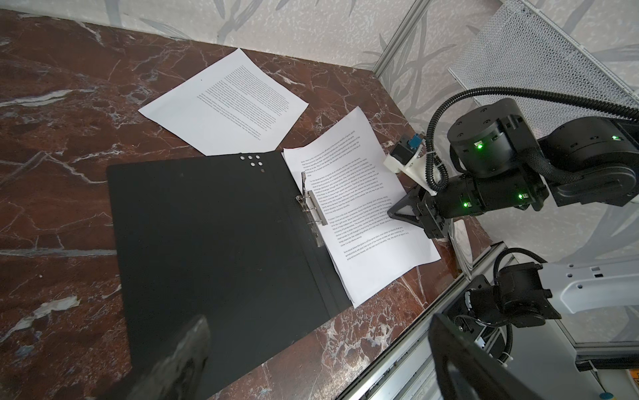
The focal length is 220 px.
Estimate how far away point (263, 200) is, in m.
0.394
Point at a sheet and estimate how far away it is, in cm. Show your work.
Pixel: (229, 111)
Edge pixels: (188, 79), (274, 149)
Span in pixels = √((274 − 188)² + (149 − 79)²) = 111 px
Actual span ≈ 21.4 cm
Distance from the camera = focal length × actual span / span in pixels = 220 × 21.4 / 111 = 42.4 cm
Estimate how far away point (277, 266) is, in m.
0.351
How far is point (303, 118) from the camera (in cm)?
55.5
